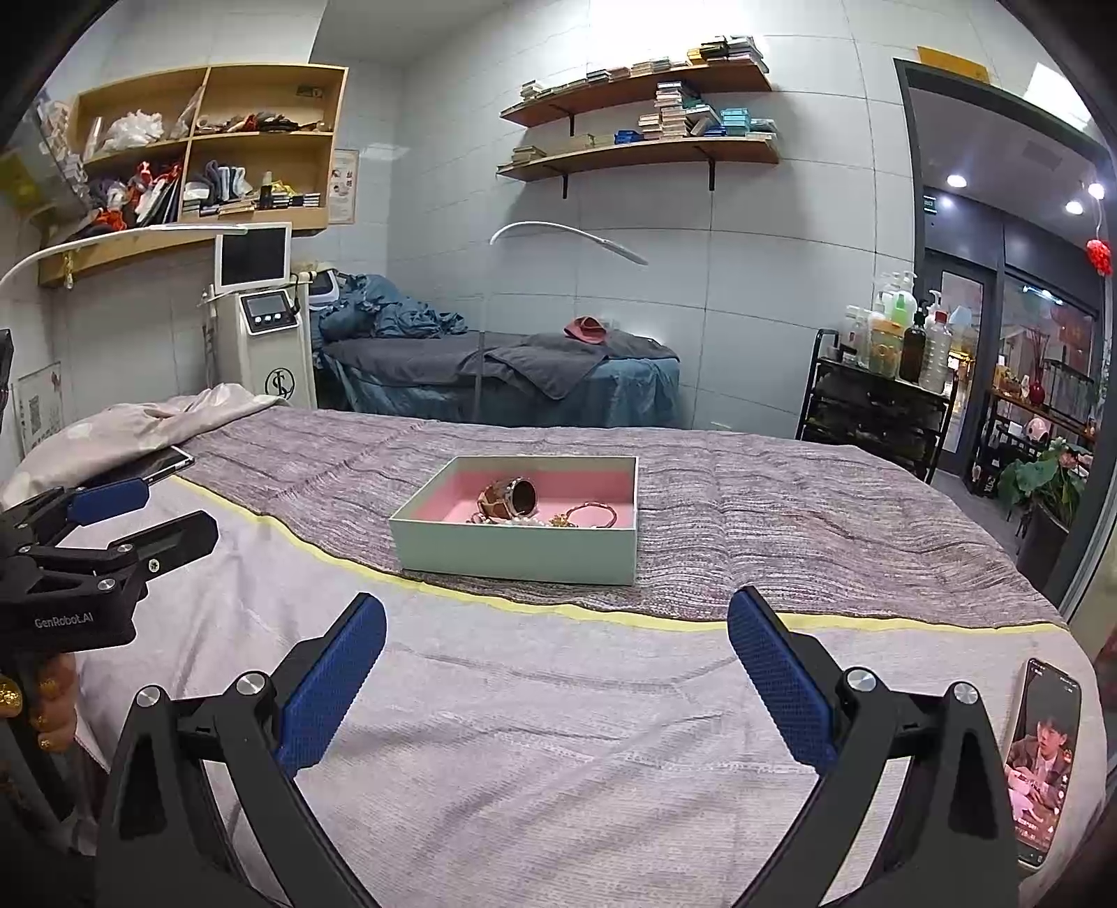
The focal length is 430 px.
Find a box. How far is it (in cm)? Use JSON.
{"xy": [436, 537], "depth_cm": 32.8}
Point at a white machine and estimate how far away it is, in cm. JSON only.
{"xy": [257, 332], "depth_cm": 122.5}
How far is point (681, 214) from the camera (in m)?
1.334
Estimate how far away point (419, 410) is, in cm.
139.2
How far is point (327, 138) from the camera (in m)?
1.280
